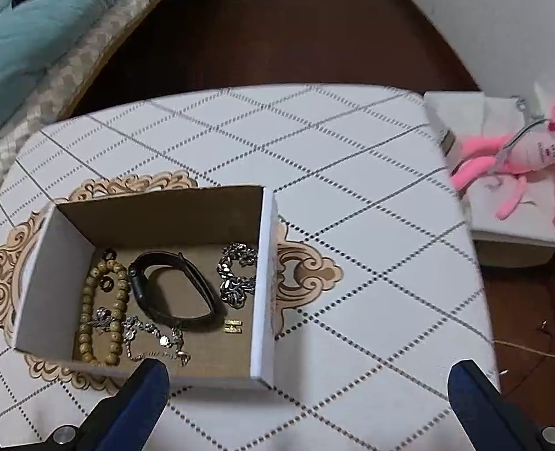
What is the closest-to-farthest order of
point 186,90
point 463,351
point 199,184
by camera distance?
point 463,351 → point 199,184 → point 186,90

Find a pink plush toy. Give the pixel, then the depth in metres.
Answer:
(536, 156), 0.548 metres

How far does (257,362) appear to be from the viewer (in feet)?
0.51

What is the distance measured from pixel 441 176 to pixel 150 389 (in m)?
0.30

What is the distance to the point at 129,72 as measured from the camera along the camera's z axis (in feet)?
4.22

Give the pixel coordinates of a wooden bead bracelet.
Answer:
(87, 310)

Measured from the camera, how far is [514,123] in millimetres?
657

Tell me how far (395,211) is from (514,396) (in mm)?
598

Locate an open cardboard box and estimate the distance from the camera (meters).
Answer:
(51, 276), 0.221 meters

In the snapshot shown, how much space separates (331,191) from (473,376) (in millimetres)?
229

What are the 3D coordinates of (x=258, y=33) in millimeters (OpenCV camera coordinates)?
(-100, -867, 1354)

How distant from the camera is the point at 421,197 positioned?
0.938 feet

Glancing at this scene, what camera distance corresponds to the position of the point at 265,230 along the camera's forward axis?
7.76 inches

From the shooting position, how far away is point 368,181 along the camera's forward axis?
0.986ft

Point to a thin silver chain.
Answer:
(151, 334)

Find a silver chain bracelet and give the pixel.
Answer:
(233, 280)

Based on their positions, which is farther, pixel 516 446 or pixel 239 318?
pixel 239 318

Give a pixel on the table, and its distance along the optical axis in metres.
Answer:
[364, 249], 0.264 metres

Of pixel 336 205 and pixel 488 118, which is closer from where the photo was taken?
pixel 336 205

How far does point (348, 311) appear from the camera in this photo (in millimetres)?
238

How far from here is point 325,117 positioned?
35.2cm

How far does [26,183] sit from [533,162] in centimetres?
89.5

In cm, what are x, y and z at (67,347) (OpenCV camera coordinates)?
(-17.5, 9.3, 22.7)
